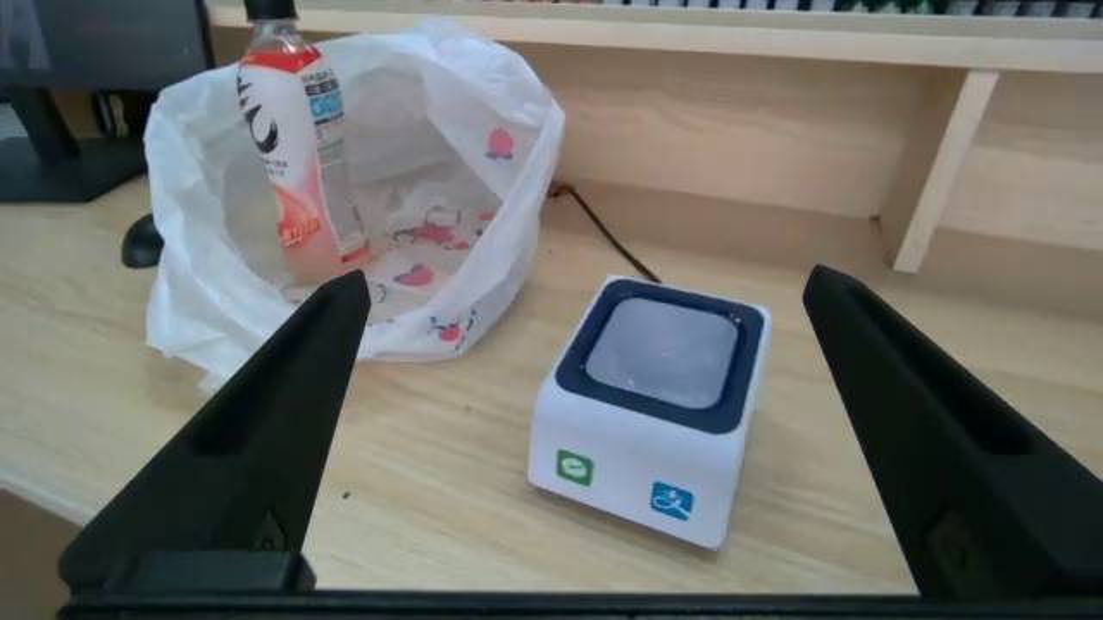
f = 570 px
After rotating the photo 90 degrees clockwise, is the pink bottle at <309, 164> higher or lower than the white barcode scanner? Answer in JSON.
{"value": "higher"}
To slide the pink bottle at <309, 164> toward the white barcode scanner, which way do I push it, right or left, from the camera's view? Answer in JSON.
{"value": "right"}
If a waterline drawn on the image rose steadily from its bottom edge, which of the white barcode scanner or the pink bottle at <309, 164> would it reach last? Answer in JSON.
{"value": "the pink bottle"}
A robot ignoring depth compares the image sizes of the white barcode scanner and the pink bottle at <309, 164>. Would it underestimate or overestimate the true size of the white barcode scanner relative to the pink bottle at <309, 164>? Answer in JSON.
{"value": "overestimate"}
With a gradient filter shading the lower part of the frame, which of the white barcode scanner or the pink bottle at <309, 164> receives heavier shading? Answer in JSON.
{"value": "the white barcode scanner"}
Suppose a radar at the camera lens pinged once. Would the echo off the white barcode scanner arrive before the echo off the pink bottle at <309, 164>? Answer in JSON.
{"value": "yes"}
